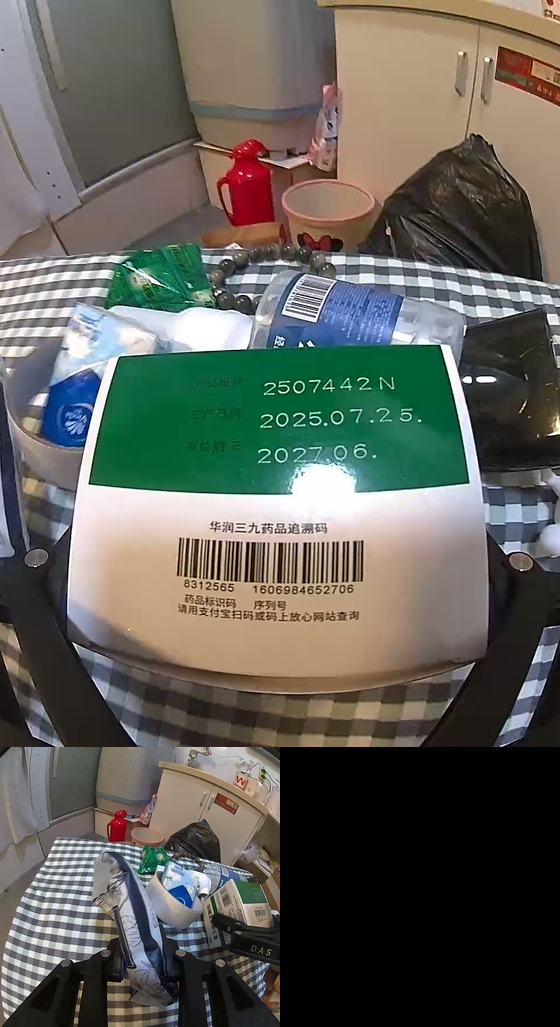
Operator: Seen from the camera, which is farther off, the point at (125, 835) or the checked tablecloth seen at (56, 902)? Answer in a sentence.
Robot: The point at (125, 835) is farther.
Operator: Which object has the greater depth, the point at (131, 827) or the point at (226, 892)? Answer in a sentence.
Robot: The point at (131, 827), it's more distant.
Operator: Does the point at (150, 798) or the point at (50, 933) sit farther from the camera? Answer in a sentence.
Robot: I think the point at (150, 798).
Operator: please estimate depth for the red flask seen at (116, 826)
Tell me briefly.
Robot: 85.3 centimeters or so.
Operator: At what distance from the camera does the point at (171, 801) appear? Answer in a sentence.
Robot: The depth is 74.7 centimeters.
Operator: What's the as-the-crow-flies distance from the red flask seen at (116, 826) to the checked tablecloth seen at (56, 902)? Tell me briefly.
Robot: roughly 82.0 centimeters
